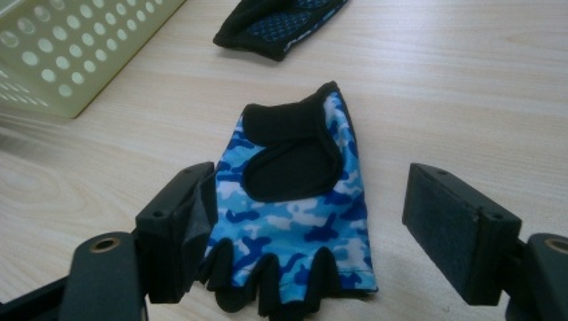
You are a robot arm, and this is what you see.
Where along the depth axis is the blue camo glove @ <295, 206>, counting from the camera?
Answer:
~14.6 cm
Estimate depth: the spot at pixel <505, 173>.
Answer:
~13.7 cm
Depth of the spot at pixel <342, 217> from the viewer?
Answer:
~13.9 cm
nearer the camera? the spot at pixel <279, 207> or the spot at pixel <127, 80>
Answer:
the spot at pixel <279, 207>
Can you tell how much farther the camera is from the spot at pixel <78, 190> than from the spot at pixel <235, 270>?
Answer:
~6.4 cm
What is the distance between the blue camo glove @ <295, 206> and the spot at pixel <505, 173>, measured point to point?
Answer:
~10.2 cm
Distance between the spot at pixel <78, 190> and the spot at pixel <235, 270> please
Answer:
~13.9 cm
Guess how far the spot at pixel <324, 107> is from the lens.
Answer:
~17.3 cm
